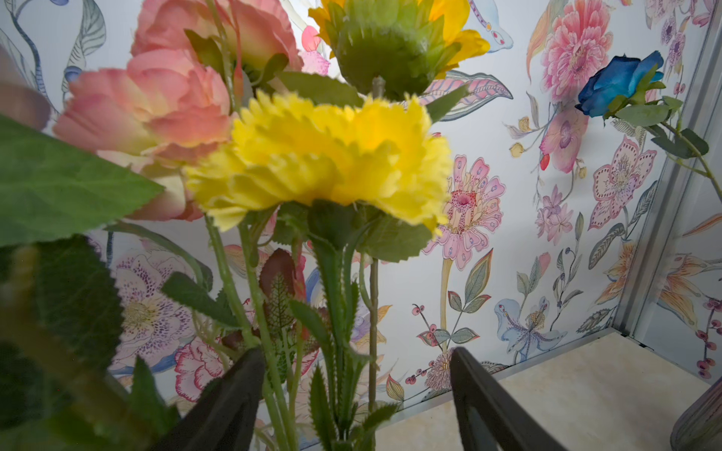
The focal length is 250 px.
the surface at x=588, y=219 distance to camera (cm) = 44.3
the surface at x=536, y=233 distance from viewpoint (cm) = 40.5
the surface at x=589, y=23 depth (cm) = 33.4
